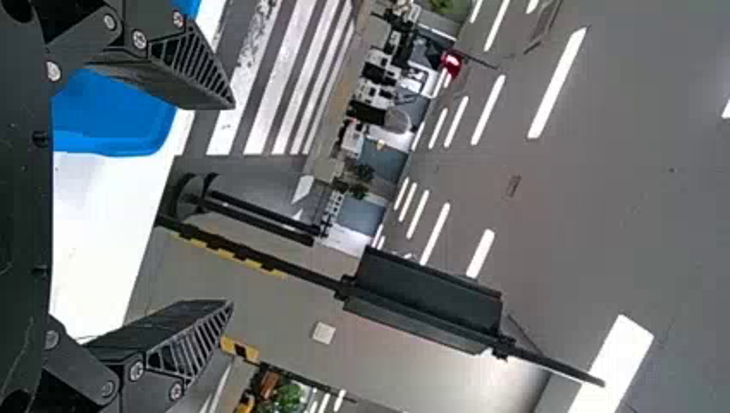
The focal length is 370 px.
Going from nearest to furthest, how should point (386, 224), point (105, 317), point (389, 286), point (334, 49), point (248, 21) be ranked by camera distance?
point (105, 317), point (389, 286), point (248, 21), point (334, 49), point (386, 224)

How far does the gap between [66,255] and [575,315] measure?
274.3cm

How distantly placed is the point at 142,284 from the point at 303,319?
0.982 metres

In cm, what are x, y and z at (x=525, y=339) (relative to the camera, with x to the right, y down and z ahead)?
(120.4, 102.2, 279.0)

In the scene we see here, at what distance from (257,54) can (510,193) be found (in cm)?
297.4

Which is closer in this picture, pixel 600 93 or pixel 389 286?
pixel 389 286

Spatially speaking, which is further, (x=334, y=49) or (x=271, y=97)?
(x=334, y=49)

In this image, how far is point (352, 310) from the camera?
173.2 cm

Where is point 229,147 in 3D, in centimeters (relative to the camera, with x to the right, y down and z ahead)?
(-100.6, -42.5, 275.2)

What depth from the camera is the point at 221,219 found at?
8.338ft

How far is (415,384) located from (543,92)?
3554mm

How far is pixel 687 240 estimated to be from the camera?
1.848 meters

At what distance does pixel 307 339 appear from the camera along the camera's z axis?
237.2cm

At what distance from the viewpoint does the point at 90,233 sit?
0.414 m

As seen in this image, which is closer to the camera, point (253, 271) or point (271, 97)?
point (253, 271)

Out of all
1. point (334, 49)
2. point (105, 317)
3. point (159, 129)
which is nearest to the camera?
point (159, 129)

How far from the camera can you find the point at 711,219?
5.805ft

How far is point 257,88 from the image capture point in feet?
9.264

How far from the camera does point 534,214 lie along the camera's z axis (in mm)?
3467

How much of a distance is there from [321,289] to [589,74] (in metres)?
3.089

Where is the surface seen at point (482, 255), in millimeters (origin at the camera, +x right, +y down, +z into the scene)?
(1320, 578, 4204)

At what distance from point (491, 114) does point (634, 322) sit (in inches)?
180.24

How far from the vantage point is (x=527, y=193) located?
12.288 ft
